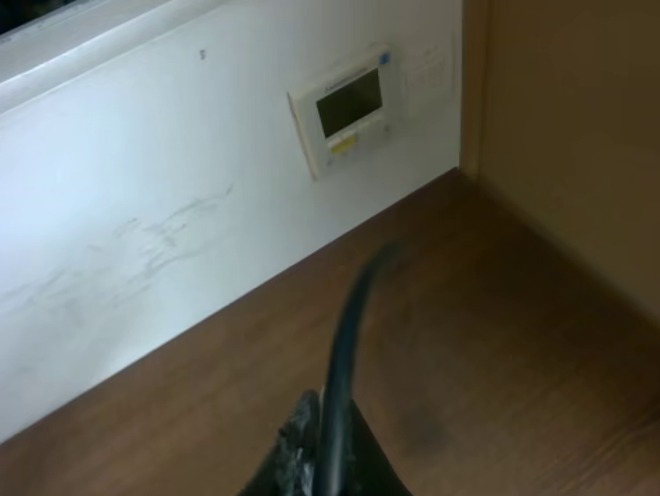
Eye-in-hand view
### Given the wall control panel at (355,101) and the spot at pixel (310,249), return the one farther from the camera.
the spot at pixel (310,249)

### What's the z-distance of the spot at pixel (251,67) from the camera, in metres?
0.434 m

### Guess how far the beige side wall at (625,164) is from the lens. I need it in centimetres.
45.4 cm

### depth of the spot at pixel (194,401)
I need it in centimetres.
57.0 cm

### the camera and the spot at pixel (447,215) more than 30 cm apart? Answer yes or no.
yes

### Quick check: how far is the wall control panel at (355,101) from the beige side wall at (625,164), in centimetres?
28.8 cm

